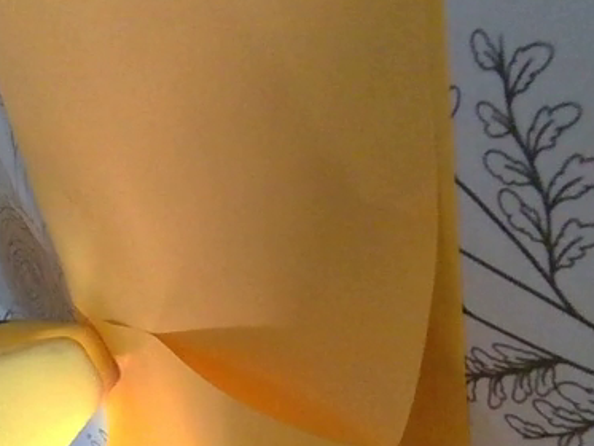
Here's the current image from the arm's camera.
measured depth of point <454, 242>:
6.6 centimeters
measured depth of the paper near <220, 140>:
8.7 centimeters
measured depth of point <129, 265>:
11.5 centimeters
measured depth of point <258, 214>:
8.6 centimeters
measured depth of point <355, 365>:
8.0 centimeters
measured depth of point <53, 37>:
10.9 centimeters
